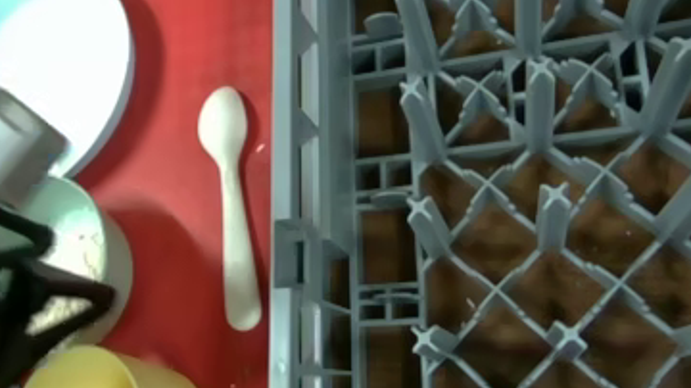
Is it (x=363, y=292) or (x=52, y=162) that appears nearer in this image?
(x=52, y=162)

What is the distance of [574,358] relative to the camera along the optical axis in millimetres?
299

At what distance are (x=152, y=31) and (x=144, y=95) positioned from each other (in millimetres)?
49

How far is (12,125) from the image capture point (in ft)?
0.78

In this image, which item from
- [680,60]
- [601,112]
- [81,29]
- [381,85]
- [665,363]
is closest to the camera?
[680,60]

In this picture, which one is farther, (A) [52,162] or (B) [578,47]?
(B) [578,47]

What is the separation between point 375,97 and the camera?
370 mm

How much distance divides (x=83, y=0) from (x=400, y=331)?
0.34m

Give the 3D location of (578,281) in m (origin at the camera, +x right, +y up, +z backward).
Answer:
(0.112, -0.043, -0.312)

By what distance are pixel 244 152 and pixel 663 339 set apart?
245mm

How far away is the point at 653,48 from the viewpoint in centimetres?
33.0

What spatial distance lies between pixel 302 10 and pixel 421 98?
7.5 centimetres

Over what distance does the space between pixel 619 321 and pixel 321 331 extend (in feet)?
0.47

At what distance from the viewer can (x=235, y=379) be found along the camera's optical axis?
0.35 meters

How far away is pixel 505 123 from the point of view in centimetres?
33.8

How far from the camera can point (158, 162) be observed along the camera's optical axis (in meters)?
0.41

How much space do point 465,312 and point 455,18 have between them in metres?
0.16

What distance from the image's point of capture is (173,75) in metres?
0.42

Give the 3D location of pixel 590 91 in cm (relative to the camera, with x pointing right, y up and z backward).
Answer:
(12.3, 5.2, -32.9)

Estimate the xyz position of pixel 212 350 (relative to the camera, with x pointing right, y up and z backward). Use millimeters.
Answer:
(-79, -92, -357)

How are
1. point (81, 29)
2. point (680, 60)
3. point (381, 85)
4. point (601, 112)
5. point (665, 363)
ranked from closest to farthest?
point (680, 60) → point (665, 363) → point (601, 112) → point (381, 85) → point (81, 29)

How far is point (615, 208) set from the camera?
1.039 ft

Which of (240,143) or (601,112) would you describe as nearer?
(601,112)
